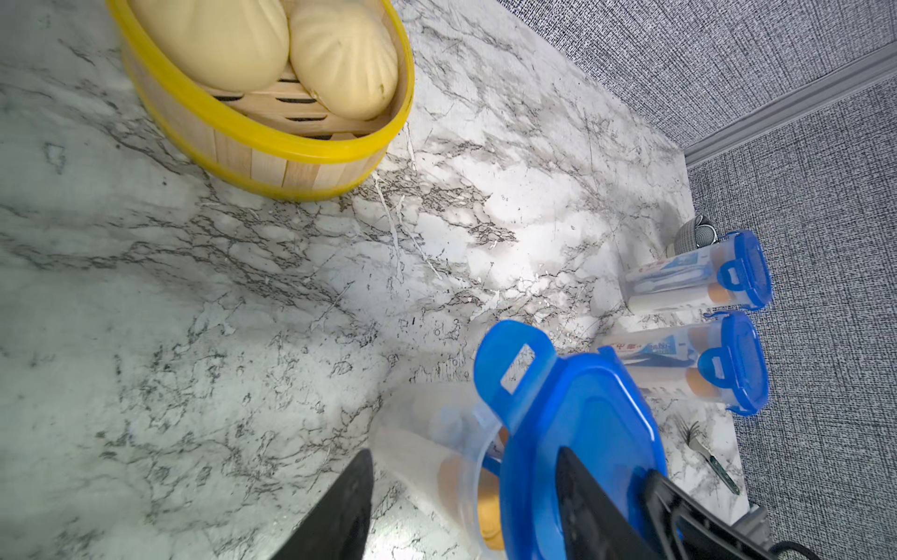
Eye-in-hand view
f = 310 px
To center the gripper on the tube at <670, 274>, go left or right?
Right
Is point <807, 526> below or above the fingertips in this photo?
Below
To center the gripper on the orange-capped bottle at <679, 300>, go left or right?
Right
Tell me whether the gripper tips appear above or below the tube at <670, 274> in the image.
Below
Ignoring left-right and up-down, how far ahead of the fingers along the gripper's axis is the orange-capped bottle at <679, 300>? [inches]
About 11.2 inches
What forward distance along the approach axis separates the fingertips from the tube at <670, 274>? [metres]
About 0.305 metres
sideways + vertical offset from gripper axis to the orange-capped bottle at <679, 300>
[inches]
Right: 11.0 inches, down: 4.2 inches
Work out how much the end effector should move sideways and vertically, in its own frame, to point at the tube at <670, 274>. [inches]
Right: 10.8 inches, down: 3.3 inches
